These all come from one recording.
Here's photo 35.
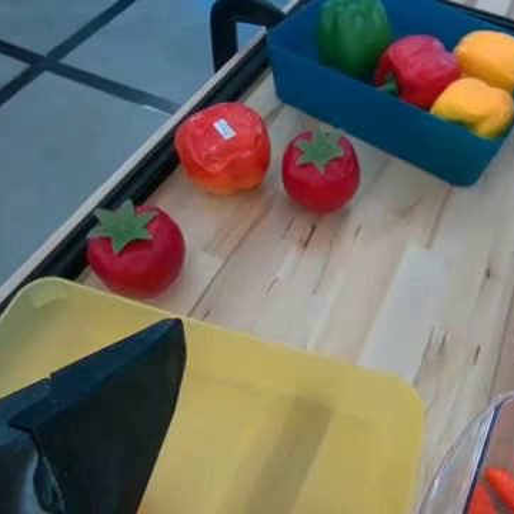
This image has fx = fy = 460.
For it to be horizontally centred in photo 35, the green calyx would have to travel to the right.
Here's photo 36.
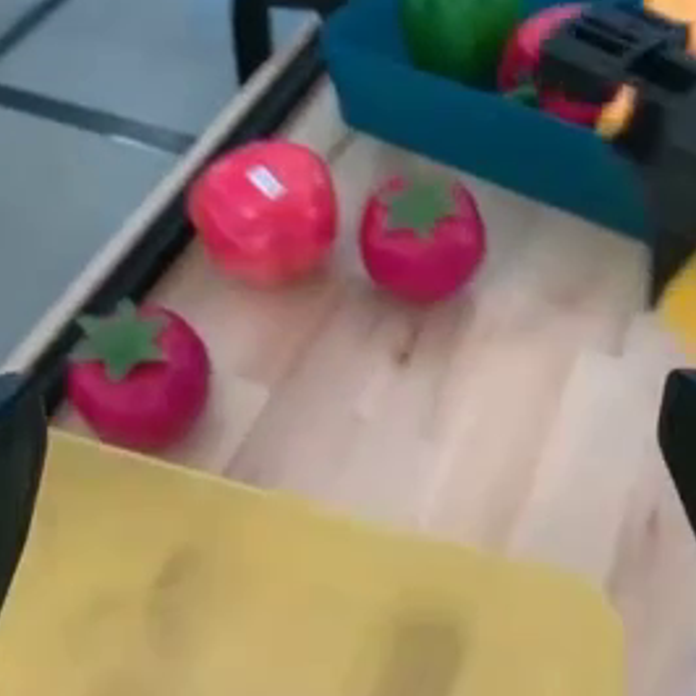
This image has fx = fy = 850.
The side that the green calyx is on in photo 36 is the left.
